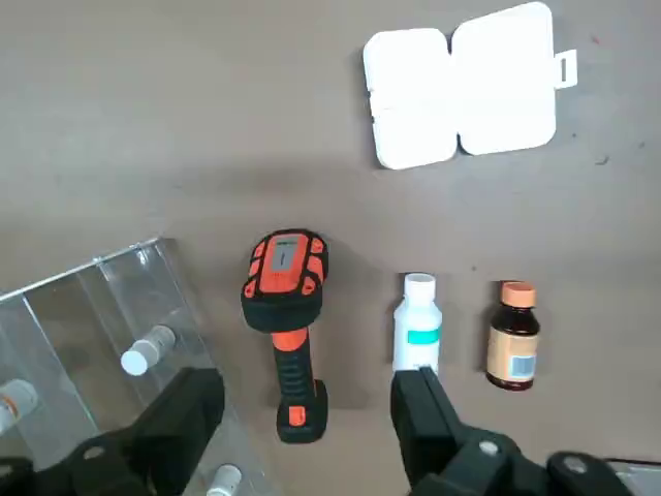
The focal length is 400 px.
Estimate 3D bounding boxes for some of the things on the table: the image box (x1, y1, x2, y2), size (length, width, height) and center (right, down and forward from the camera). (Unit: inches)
orange black handheld scanner: [242, 229, 328, 443]; [7.3, 2.6, 4.0]; [-1.1, 3.2, 14.7] in
brown glass bottle: [486, 281, 540, 391]; [3.9, 1.6, 1.7]; [6.9, 3.2, 15.1] in

